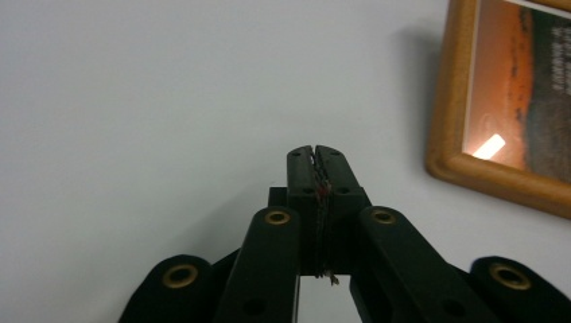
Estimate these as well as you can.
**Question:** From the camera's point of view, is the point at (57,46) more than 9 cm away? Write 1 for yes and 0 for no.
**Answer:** 1

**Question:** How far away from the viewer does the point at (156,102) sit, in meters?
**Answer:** Close to 0.189 m.

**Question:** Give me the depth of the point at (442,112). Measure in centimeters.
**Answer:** Close to 19.0 cm.

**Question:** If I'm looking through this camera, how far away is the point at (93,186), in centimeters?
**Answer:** I'd say 15.3 cm.

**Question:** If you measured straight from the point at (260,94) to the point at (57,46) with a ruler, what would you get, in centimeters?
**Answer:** ~14.8 cm

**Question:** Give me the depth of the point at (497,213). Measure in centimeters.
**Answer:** It's roughly 17.6 cm from the lens.

